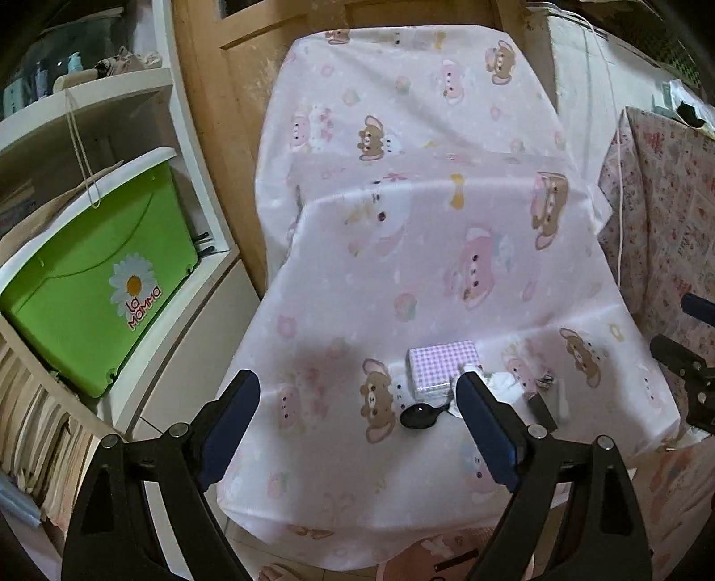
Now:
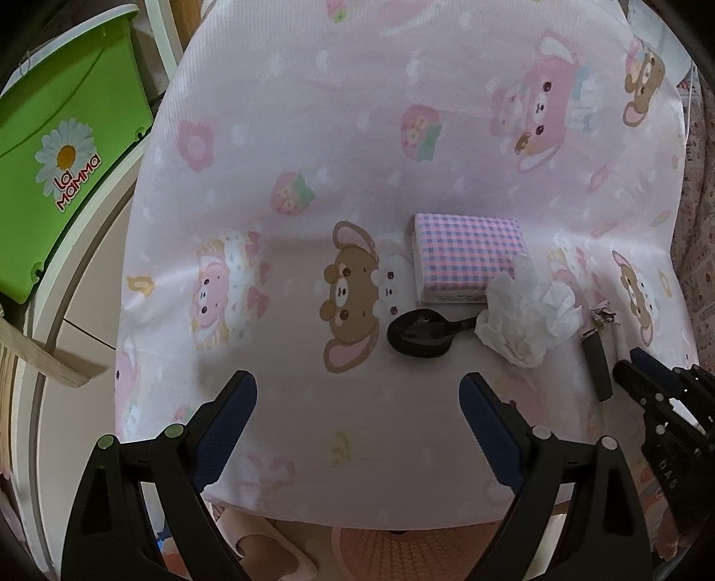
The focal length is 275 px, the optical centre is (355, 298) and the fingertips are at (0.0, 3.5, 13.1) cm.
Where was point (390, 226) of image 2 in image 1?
[396, 358]
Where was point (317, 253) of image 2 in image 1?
[354, 378]
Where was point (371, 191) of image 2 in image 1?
[382, 341]
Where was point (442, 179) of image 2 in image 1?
[422, 327]
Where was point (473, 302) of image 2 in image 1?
[447, 395]
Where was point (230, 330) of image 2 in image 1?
[305, 426]
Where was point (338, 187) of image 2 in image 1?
[363, 341]
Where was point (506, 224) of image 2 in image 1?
[464, 344]
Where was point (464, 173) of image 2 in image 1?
[435, 320]
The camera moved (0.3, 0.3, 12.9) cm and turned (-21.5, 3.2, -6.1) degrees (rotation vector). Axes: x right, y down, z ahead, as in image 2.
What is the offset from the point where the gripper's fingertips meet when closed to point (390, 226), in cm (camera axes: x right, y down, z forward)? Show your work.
Match in image 1: (396, 358)
Lens distortion: too large to triangulate
Depth by eye ≈ 17.8 cm
Right of the camera = (x - centre x) · depth / focal length = (390 - 355) · 17.8 / 275 = 2.3 cm
Down from the camera = (y - centre y) · depth / focal length = (226 - 298) · 17.8 / 275 = -4.7 cm
Offset = (right, down, depth) - fingertips = (2.3, -4.7, 17.8) - (0.0, 3.5, 13.1) = (2.3, -8.2, 4.7) cm
Is that point where the fingertips would close? no
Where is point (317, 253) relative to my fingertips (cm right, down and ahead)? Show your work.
Match in image 1: (354, 378)
Lens distortion: small
With the camera's turn undone = (354, 378) rotated by (21.5, -3.2, 6.1) degrees = (336, 271)
Disparity in x = 336 - 317 = 19 px
Pixels from centre = 336 - 355 = -19 px
Depth = (focal length · move right - pixels from centre · move ahead) / disparity = (275 · 0.3 - (-19) · 12.9) / 19 = (82.5 - (-245.1)) / 19 = 327.6 / 19 = 17.2 cm
Right of the camera = (x - centre x) · depth / focal length = (317 - 355) · 17.2 / 275 = -2.4 cm
Down from the camera = (y - centre y) · depth / focal length = (253 - 298) · 17.2 / 275 = -2.8 cm
Offset = (right, down, depth) - fingertips = (-2.4, -2.8, 17.2) - (0.0, 3.5, 13.1) = (-2.4, -6.3, 4.1) cm
Is that point where the fingertips would close? no
